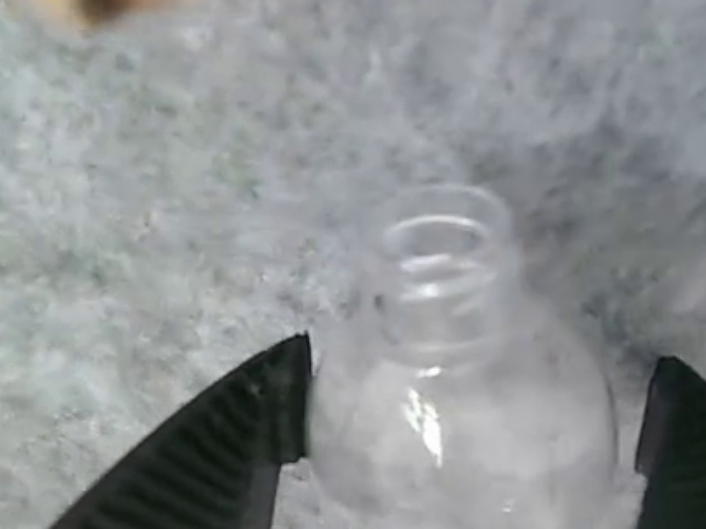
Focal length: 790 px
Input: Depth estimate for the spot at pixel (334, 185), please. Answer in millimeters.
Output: approx. 116 mm
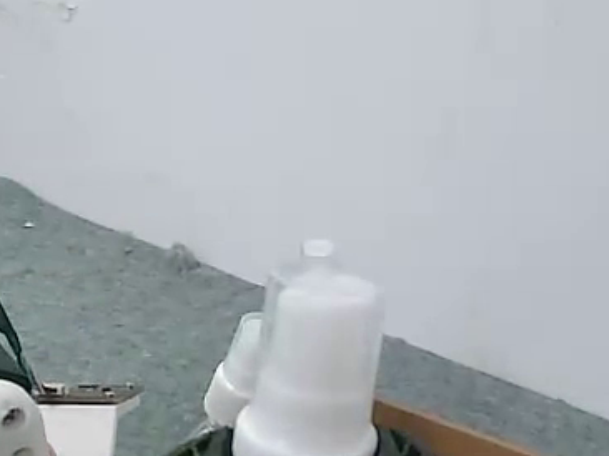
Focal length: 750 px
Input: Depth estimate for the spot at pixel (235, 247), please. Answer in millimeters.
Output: approx. 762 mm
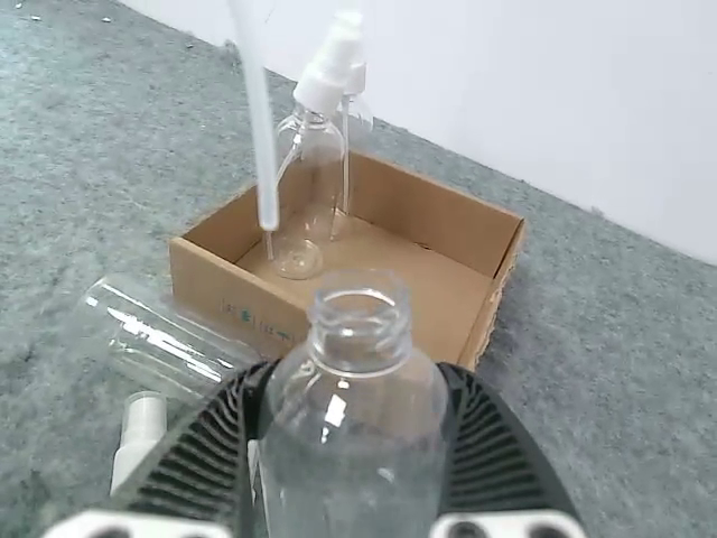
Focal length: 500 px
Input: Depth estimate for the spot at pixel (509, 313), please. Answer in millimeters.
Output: approx. 348 mm
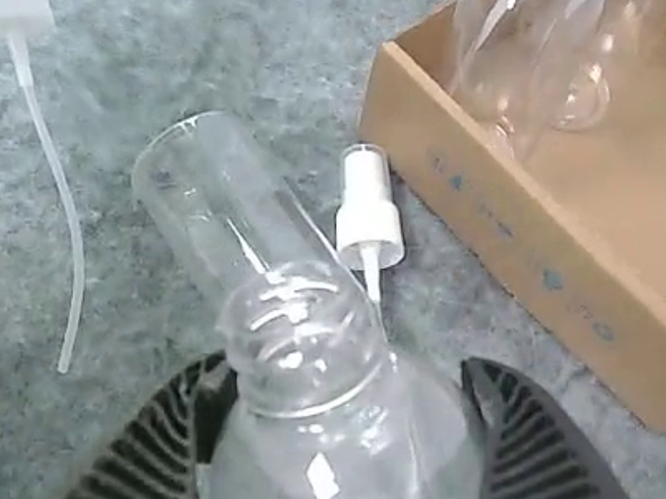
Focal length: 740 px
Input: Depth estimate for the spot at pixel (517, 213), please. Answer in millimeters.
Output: approx. 249 mm
